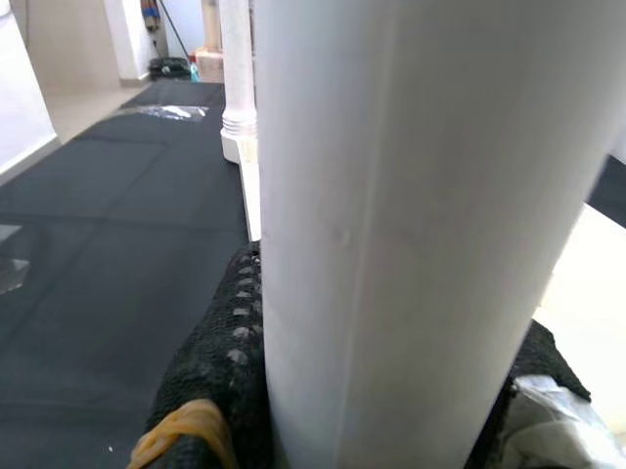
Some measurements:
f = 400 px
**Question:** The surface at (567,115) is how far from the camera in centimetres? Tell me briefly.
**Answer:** I'd estimate 4.5 cm.

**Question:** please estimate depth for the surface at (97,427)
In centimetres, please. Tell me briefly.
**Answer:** Depth: 24.0 cm.

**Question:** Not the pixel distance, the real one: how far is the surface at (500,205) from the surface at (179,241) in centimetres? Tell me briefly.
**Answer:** Estimated: 37.9 cm.

